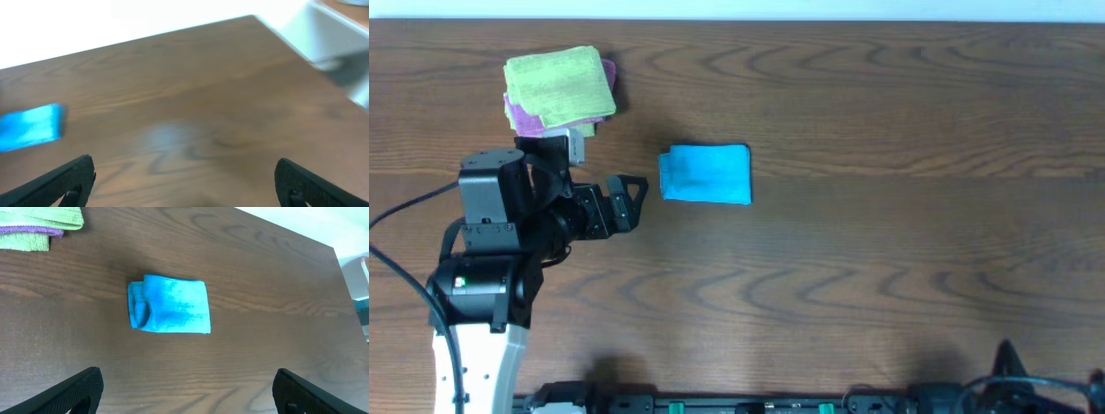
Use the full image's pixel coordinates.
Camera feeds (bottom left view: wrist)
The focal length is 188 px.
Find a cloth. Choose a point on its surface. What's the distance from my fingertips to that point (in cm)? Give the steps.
Where the fingertips would meet: pixel (183, 376), depth: about 9.5 cm
Cloth: pixel (170, 304), depth: about 34.6 cm
Forward = object depth - fingertip depth = 34.6 - 9.5 = 25.1 cm
Right of the fingertips: about -2.8 cm
Down from the fingertips: about -4.5 cm
Distance = sqrt(forward^2 + right^2 + down^2) = sqrt(25.1^2 + (-2.8)^2 + (-4.5)^2) = 25.7 cm
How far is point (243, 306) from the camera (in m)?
0.49
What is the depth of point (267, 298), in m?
0.54
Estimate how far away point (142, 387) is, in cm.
31.8
